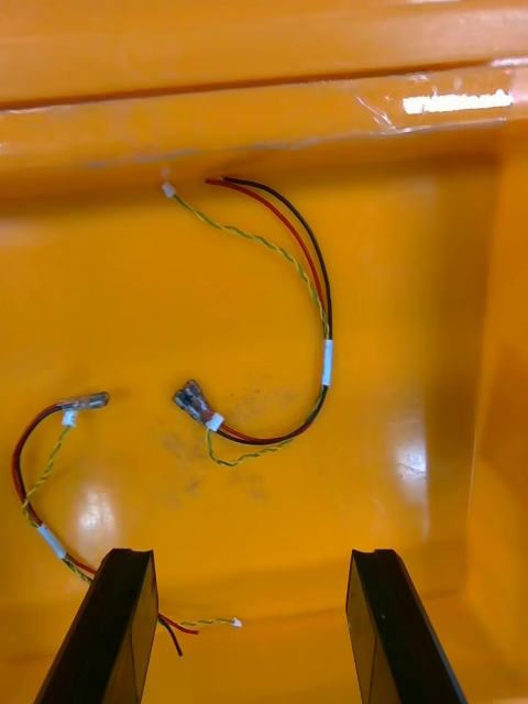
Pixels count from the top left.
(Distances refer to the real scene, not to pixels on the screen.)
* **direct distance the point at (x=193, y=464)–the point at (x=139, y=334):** 0.077 m
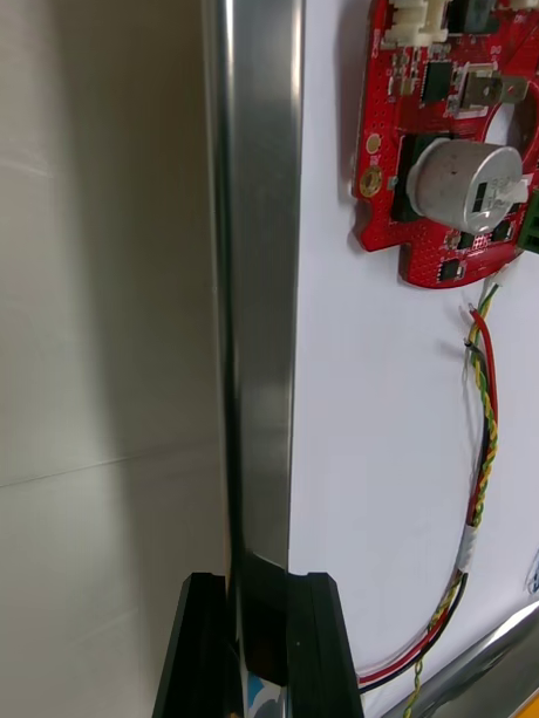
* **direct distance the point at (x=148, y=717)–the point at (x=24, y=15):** 0.205 m
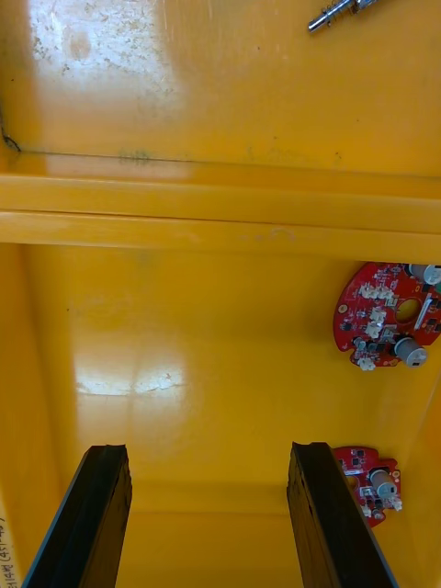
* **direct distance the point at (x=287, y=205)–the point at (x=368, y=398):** 0.199 m
